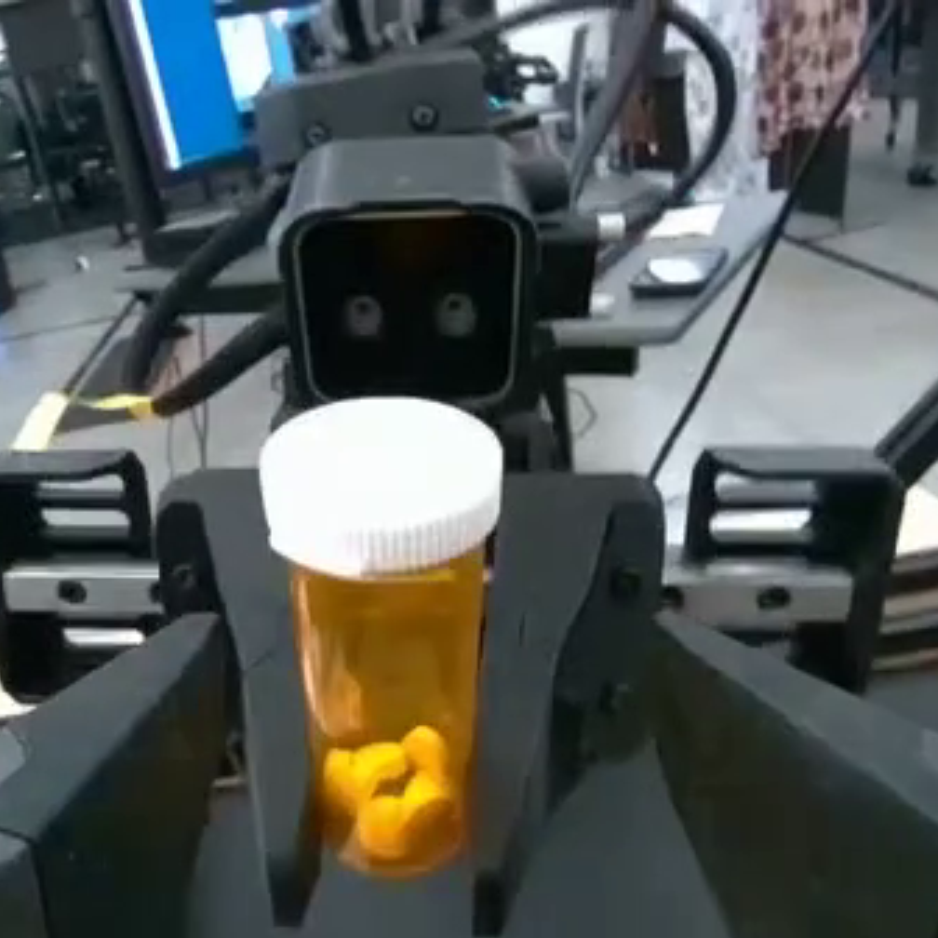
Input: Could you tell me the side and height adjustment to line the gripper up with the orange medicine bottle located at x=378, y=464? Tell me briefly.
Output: Adjust 0.7 cm to the left and 2.7 cm up.
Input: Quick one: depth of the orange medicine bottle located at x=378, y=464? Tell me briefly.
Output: About 9.6 cm from the camera.
